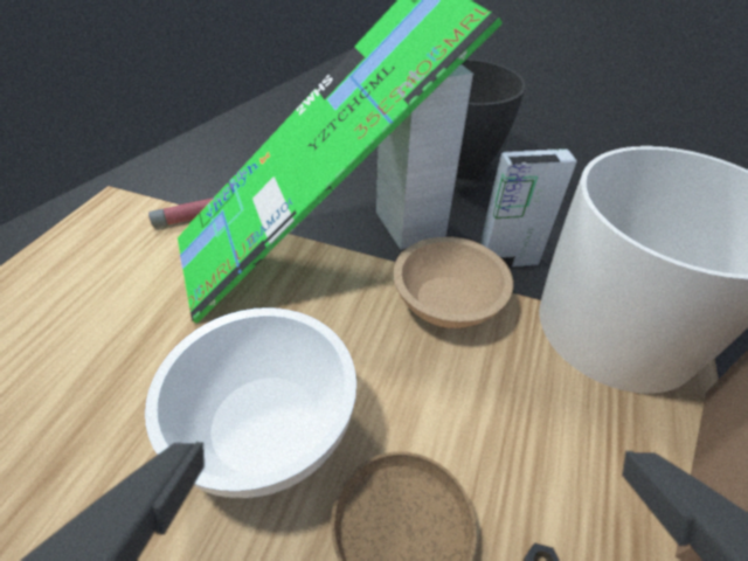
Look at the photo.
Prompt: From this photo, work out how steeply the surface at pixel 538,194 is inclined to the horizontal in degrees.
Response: 90

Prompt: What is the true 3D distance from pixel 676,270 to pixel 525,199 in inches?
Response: 4.0

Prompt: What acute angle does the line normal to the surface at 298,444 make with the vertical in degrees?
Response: 0

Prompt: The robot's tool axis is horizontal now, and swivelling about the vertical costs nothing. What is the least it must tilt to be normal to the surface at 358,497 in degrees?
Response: 89

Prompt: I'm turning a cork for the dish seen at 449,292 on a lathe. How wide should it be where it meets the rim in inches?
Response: 2.3

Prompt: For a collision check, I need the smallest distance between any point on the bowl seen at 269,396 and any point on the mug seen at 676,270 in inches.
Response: 4.5

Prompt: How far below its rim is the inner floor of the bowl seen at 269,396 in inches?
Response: 1.3

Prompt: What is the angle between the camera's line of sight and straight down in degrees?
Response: 44

